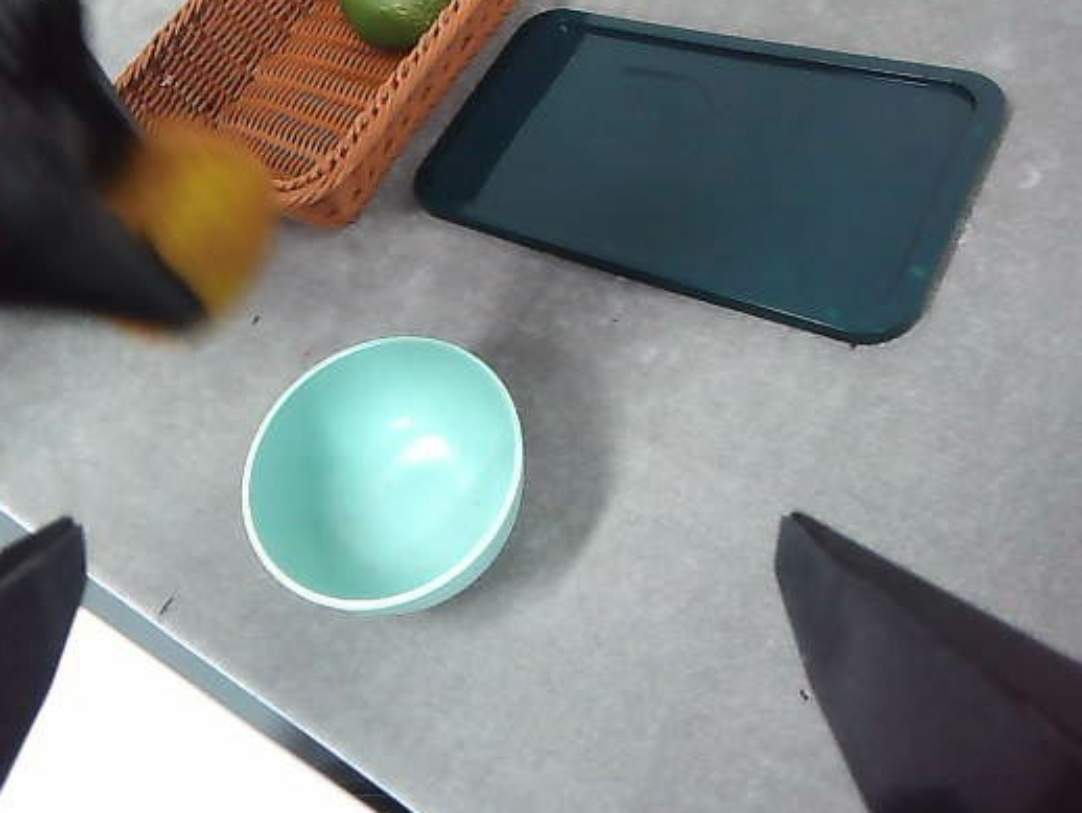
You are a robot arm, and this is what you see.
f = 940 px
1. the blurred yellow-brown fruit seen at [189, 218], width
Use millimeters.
around 52 millimeters
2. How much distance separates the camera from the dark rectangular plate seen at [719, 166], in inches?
around 18.9 inches
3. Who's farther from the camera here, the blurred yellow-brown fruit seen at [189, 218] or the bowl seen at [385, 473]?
the bowl
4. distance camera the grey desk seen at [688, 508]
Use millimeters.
around 391 millimeters
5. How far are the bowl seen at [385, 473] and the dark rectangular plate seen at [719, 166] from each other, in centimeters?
around 22.8 centimeters
